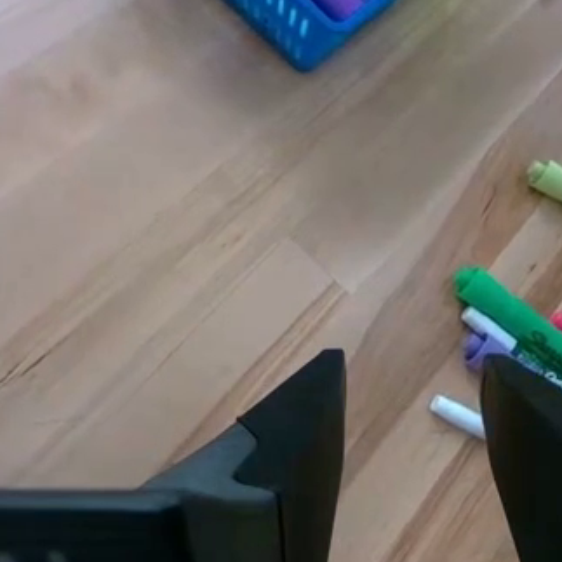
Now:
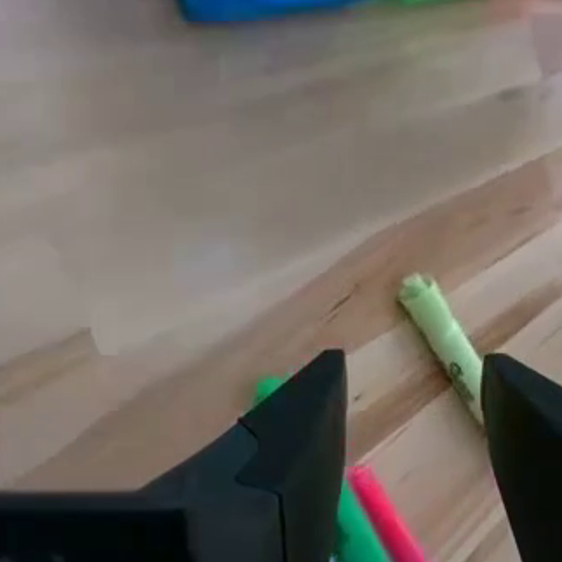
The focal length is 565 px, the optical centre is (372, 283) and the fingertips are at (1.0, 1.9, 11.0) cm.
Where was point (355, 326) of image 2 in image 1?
[506, 218]
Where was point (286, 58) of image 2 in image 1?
[370, 61]
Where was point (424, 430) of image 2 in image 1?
out of view
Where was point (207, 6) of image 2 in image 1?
[308, 56]
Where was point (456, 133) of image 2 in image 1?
[517, 47]
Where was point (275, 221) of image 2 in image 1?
[415, 170]
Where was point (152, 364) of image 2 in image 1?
[381, 290]
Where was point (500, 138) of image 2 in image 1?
[555, 33]
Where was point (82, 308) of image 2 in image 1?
[325, 269]
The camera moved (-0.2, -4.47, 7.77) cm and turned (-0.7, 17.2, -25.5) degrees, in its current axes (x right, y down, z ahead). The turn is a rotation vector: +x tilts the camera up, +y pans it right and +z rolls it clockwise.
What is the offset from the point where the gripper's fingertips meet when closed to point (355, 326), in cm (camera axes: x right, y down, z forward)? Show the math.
Match in image 1: (506, 218)
Lens distortion: small
Without the rotation = (506, 218) rotated by (0.7, -17.2, 25.5) degrees = (355, 239)
Parallax in y = 239 - 326 = -87 px
Pixels from centre = 239 - 283 = -44 px
Depth = (focal length × move down - pixels from centre × move ahead) / parallax = (565 × (-4.47) - (-44) × 7.77) / (-87) = (-2525.55 - (-341.88)) / (-87) = -2183.67 / (-87) = 25.1 cm
Right of the camera = (x - centre x) × depth / focal length = (355 - 372) × 25.1 / 565 = -0.8 cm
Down from the camera = (y - centre y) × depth / focal length = (326 - 283) × 25.1 / 565 = 1.9 cm
Offset = (right, down, depth) - fingertips = (-0.8, 1.9, 25.1) - (1.0, 1.9, 11.0) = (-1.8, 0.0, 14.1) cm
Would the fingertips close on that exact spot? no
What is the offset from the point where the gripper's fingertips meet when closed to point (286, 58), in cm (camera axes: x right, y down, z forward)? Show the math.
Match in image 1: (370, 61)
Lens distortion: small
Without the rotation = (370, 61) rotated by (0.7, -17.2, 25.5) degrees = (303, 32)
Parallax in y = 32 - 58 = -26 px
Pixels from centre = 32 - 283 = -251 px
Depth = (focal length × move down - pixels from centre × move ahead) / parallax = (565 × (-4.47) - (-251) × 7.77) / (-26) = (-2525.55 - (-1950.27)) / (-26) = -575.28 / (-26) = 22.1 cm
Right of the camera = (x - centre x) × depth / focal length = (286 - 372) × 22.1 / 565 = -3.4 cm
Down from the camera = (y - centre y) × depth / focal length = (58 - 283) × 22.1 / 565 = -8.8 cm
Offset = (right, down, depth) - fingertips = (-3.4, -8.8, 22.1) - (1.0, 1.9, 11.0) = (-4.4, -10.7, 11.1) cm
Would the fingertips close on that exact spot? no
